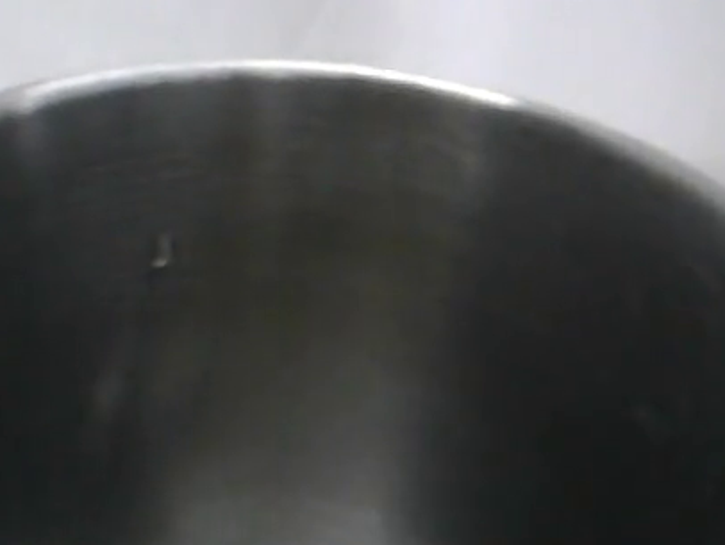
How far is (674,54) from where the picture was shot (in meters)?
0.290

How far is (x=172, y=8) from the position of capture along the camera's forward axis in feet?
0.745

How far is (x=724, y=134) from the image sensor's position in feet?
1.024

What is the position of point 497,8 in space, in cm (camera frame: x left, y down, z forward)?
(-4.0, -7.8, 26.0)

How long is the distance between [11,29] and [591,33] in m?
0.170

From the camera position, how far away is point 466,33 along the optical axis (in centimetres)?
26.1

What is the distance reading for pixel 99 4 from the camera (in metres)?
0.220

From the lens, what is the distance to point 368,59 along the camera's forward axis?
253 mm

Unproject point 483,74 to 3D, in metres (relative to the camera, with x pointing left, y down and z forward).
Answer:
(-0.037, -0.060, 0.269)

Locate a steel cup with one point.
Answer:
(308, 388)

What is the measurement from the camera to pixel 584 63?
280mm

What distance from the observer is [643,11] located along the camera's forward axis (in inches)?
10.96
